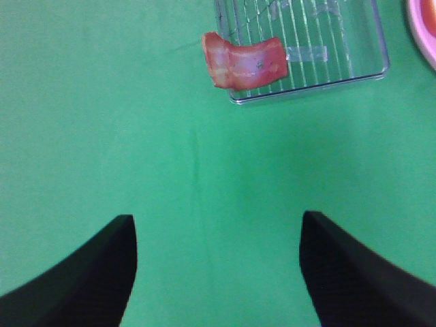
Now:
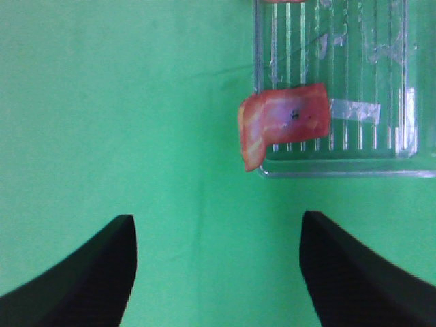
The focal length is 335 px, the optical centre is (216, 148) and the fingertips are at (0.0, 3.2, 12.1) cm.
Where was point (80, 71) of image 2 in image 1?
[89, 59]
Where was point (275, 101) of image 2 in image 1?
[241, 55]
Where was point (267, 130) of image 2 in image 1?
[237, 77]
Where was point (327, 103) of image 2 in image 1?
[283, 50]
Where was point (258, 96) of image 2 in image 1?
[220, 38]
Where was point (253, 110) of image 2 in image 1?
[215, 45]
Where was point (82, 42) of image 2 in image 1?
[90, 38]
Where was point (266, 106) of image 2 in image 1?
[232, 55]
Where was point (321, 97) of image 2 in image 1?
[278, 47]
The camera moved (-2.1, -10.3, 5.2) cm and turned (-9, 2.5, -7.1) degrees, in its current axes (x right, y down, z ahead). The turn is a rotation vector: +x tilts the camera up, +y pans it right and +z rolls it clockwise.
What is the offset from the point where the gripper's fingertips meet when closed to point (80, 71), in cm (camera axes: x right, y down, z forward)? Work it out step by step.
Match in image 1: (89, 59)
Lens distortion: small
Without the rotation = (89, 59) rotated by (9, -2.5, 7.1) degrees = (80, -20)
Disparity in y = -20 - 71 = -91 px
Pixels from centre = -20 - 148 = -168 px
Depth = (focal length * move down - pixels from centre * move ahead) / disparity = (335 * (-10.3) - (-168) * 5.2) / (-91) = (-3450.5 - (-873.6)) / (-91) = -2576.9 / (-91) = 28.3 cm
Right of the camera = (x - centre x) * depth / focal length = (80 - 216) * 28.3 / 335 = -11.5 cm
Down from the camera = (y - centre y) * depth / focal length = (71 - 148) * 28.3 / 335 = -6.5 cm
From the fingertips = (right, down, depth) - fingertips = (-11.5, -6.5, 28.3) - (0.0, 3.2, 12.1) = (-11.5, -9.7, 16.2) cm
Would closing now pinch that exact spot? no
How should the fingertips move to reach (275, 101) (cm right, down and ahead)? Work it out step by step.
Match in image 1: (241, 55)
Lens distortion: small
Without the rotation = (241, 55) rotated by (9, -2.5, 7.1) degrees = (243, -1)
Disparity in y = -1 - 101 = -102 px
Pixels from centre = -1 - 148 = -149 px
Depth = (focal length * move down - pixels from centre * move ahead) / disparity = (335 * (-10.3) - (-149) * 5.2) / (-102) = (-3450.5 - (-774.8)) / (-102) = -2675.7 / (-102) = 26.2 cm
Right of the camera = (x - centre x) * depth / focal length = (275 - 216) * 26.2 / 335 = 4.6 cm
Down from the camera = (y - centre y) * depth / focal length = (101 - 148) * 26.2 / 335 = -3.7 cm
From the fingertips = (right, down, depth) - fingertips = (4.6, -3.7, 26.2) - (0.0, 3.2, 12.1) = (4.6, -6.9, 14.1) cm
Would closing now pinch that exact spot? no
